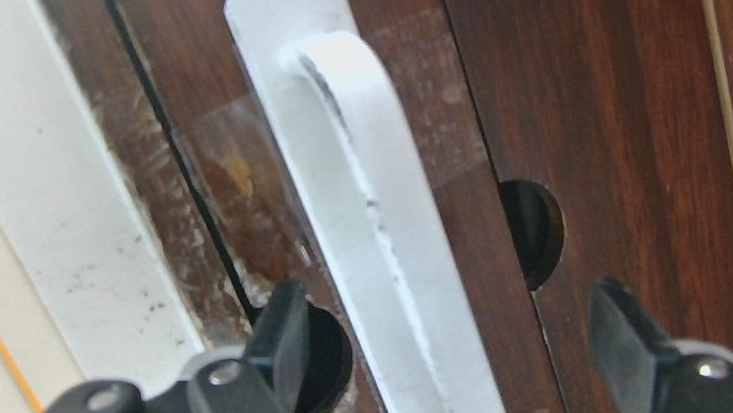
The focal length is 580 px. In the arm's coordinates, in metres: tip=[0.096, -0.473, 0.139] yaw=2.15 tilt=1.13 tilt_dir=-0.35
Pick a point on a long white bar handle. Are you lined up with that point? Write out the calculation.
Long white bar handle: at (325, 89)
Where the gripper would land, going straight down: (447, 288)
Error right in the picture ≈ -0.021 m
Error up in the picture ≈ 0.064 m
Picture right, in the arm's axes = (cos(yaw), sin(yaw)) = (cos(2.15), sin(2.15)) = (-0.547, 0.837)
Picture up, in the arm's axes = (-sin(yaw), cos(yaw)) = (-0.837, -0.547)
Move = error right × picture right + error up × picture up = -0.021 × (-0.547, 0.837) + 0.064 × (-0.837, -0.547) = (-0.042, -0.053) m
Target = tip + move = (0.096, -0.473) + (-0.042, -0.053) = (0.054, -0.526) m
Distance to move = √((-0.042)² + (-0.053)²) = 0.068 m
Lined up (within 0.02 m)? 0.068 ≥ 0.02, so no
